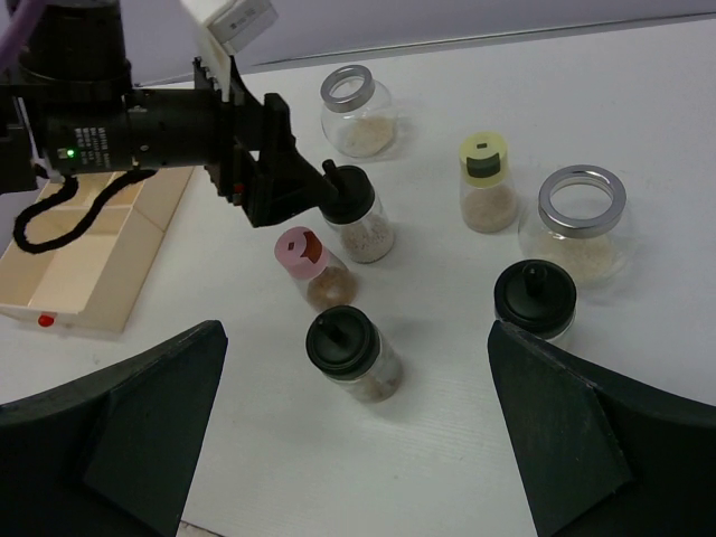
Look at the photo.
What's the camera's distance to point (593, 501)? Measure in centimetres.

about 8.1 centimetres

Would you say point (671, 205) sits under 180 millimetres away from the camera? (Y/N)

N

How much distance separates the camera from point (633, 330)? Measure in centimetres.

about 40.7 centimetres

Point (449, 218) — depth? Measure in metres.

about 0.529 metres

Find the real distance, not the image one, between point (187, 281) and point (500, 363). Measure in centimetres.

about 55.4 centimetres

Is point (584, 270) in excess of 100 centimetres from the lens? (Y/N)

N

